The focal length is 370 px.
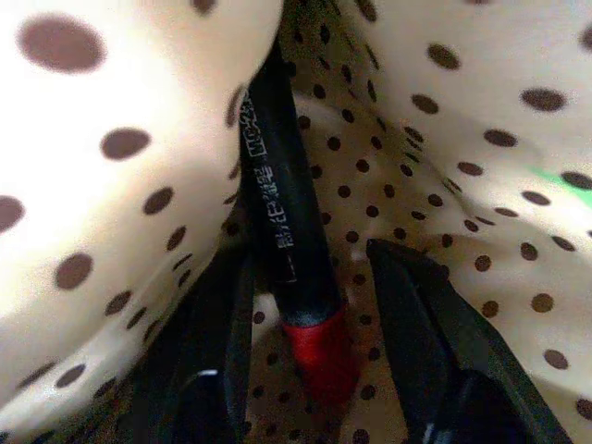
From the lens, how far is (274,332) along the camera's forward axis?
0.352ft

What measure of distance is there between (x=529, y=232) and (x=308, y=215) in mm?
52

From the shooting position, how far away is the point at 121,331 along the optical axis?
66 mm

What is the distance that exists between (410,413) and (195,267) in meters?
0.053

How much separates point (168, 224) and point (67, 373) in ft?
0.103

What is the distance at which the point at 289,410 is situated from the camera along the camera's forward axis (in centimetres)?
10.6

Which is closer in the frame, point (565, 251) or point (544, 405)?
point (544, 405)

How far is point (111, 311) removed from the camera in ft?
0.200

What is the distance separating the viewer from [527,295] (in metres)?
0.088

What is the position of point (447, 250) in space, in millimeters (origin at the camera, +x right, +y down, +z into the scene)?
(43, 8, 101)

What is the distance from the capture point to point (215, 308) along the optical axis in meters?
0.069

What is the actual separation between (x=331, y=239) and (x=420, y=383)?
0.050 meters

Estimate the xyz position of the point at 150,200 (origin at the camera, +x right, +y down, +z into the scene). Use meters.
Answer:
(-0.021, -0.003, 0.055)

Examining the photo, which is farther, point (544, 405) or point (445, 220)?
point (445, 220)

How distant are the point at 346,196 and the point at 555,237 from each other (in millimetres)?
52

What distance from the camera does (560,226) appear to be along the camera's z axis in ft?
0.245

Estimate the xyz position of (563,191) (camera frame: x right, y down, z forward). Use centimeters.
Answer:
(5.1, -0.5, 6.7)

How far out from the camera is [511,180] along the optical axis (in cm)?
7.2

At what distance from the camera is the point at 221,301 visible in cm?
7.1
